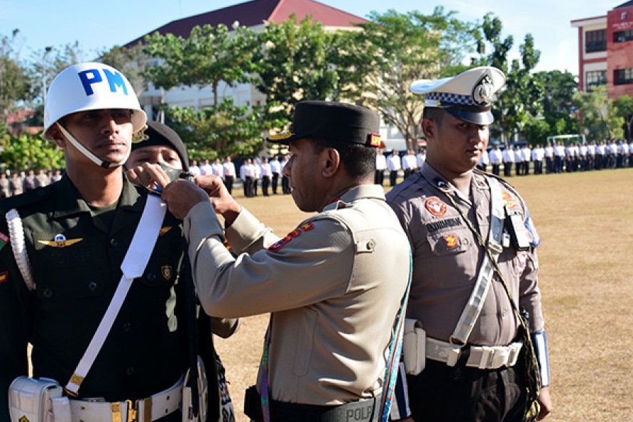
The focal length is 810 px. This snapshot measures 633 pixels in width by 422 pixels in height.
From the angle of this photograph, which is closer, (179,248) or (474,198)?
(179,248)

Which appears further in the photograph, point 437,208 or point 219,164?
point 219,164

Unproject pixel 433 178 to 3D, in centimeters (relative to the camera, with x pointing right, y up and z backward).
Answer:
(54, 15, -369)

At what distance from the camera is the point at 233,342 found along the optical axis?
8.35 m

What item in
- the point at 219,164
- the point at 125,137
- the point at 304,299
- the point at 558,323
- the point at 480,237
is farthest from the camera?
the point at 219,164

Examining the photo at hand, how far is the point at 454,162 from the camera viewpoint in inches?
146

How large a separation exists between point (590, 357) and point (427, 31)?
43.0 metres

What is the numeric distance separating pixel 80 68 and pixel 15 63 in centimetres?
6241

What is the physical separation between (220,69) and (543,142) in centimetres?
2344

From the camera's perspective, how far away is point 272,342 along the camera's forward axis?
256 cm

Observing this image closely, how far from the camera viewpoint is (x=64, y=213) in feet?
9.38

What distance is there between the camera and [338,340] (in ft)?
7.93

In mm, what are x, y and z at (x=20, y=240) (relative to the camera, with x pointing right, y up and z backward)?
(-980, -97, -2719)

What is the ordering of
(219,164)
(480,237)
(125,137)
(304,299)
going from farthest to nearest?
(219,164) → (480,237) → (125,137) → (304,299)

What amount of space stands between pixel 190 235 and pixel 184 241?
1.47ft

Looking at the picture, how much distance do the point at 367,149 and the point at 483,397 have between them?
1326mm

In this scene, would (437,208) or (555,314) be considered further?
(555,314)

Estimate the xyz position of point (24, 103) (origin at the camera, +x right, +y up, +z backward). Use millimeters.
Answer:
(-22909, 8462, -64578)

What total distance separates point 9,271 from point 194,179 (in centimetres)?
69

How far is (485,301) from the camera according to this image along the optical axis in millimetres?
3455

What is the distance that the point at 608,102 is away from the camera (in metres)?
58.3

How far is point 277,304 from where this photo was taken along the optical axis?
2.37 m

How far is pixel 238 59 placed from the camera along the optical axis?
136 feet
